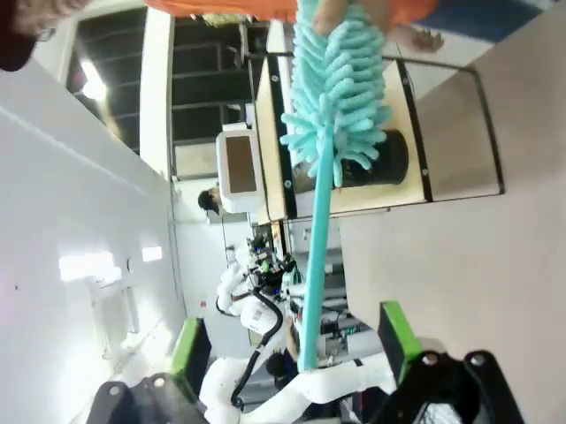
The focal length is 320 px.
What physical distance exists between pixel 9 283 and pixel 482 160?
217.5cm

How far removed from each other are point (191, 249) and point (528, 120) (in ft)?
19.801

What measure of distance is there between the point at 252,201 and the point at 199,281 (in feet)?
19.047

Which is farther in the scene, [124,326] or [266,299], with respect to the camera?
[124,326]

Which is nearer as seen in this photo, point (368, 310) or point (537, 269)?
point (537, 269)

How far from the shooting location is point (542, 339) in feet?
1.139

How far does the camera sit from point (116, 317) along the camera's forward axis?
2859mm

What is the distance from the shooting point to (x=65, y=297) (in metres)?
1.999

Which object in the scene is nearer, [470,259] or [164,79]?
[470,259]

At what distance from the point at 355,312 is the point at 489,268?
71.7cm

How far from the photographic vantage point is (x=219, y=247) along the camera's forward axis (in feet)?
20.057

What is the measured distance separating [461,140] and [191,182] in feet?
19.405

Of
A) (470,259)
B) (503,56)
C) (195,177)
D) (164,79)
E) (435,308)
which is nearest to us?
(503,56)

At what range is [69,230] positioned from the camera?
88.41 inches

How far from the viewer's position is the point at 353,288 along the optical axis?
119.6 cm

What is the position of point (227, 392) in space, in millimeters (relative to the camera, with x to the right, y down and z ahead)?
(-162, 565, 953)

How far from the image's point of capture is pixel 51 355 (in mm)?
1635

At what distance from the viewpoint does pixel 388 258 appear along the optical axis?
93.5 cm

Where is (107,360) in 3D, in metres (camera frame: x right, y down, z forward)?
(-1.515, 1.247, 2.419)

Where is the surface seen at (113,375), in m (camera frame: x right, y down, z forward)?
(-1.495, 1.414, 2.451)

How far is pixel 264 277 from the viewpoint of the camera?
3.545 feet

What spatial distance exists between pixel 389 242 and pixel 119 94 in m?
5.191

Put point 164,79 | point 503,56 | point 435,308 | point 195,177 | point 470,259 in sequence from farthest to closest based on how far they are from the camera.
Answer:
point 195,177, point 164,79, point 435,308, point 470,259, point 503,56
